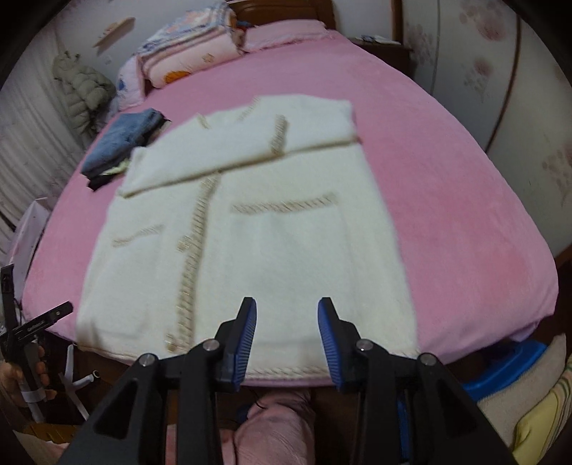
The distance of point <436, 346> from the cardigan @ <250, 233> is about 0.27 metres.
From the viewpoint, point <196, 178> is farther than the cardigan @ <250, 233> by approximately 0.10 metres.
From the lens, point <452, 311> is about 0.19 metres away.
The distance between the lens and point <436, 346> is 0.18 metres.
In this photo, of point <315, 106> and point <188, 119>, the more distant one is point <188, 119>.
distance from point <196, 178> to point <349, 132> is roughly 0.30 metres
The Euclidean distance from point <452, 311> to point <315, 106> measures 0.49 metres.
